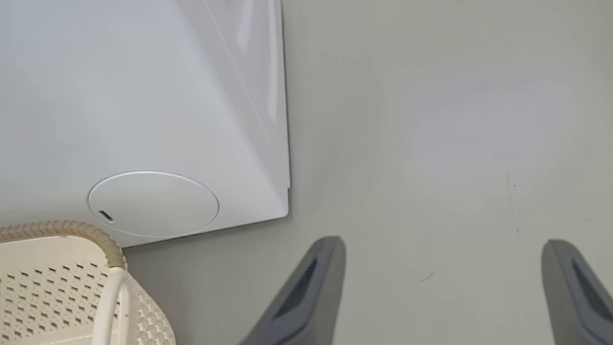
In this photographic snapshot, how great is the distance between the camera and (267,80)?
0.53 m

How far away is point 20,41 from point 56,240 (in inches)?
6.21

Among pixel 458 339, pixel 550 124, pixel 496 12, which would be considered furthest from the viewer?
pixel 496 12

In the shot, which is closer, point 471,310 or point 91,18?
point 91,18

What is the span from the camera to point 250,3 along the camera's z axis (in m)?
0.51

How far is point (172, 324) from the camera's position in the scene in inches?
18.92

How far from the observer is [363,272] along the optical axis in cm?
45.7

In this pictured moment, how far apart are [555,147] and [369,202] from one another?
0.20 m

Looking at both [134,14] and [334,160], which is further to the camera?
[334,160]

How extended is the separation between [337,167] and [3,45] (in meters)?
0.30

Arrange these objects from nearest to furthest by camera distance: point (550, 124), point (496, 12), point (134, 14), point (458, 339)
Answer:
point (134, 14) < point (458, 339) < point (550, 124) < point (496, 12)

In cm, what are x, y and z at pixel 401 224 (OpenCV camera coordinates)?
(9.2, 5.0, 47.5)

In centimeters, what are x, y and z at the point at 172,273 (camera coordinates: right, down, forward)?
(-12.2, 9.6, 51.2)

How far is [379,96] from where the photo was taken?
579mm

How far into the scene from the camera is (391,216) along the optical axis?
19.04 inches

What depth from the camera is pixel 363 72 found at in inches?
23.97

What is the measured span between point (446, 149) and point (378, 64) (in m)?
0.16

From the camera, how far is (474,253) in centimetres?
43.5

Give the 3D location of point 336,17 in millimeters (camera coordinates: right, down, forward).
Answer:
(42, -209, 679)

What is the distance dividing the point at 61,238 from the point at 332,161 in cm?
24.7

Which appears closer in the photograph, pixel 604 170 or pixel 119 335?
pixel 119 335

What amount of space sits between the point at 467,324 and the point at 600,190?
18.8cm

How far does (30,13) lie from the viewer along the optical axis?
1.054 feet
